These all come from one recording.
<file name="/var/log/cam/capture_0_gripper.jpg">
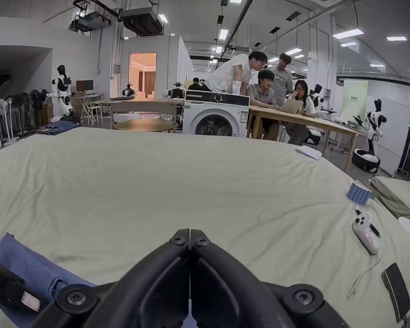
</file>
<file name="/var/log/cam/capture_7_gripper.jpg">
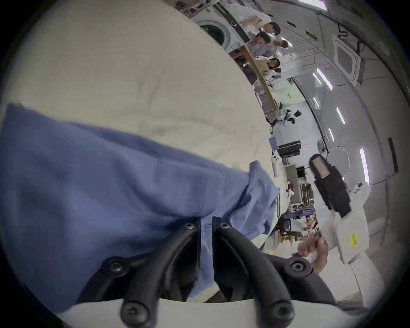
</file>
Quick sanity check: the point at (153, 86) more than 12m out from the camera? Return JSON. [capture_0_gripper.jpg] {"answer": false}
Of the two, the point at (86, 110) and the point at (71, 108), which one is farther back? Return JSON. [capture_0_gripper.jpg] {"answer": "point at (86, 110)"}
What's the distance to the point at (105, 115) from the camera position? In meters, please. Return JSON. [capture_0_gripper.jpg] {"answer_m": 4.16}
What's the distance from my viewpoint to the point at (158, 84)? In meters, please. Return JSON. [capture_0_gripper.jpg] {"answer_m": 5.56}
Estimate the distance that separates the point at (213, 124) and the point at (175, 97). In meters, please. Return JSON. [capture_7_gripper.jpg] {"answer_m": 0.08}
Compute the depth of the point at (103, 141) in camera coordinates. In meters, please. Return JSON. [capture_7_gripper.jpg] {"answer_m": 0.07}
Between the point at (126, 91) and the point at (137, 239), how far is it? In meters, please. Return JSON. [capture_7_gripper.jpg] {"answer_m": 0.13}
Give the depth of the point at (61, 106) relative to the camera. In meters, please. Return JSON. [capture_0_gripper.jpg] {"answer_m": 2.52}
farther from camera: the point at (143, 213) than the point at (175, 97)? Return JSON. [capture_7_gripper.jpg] {"answer": false}
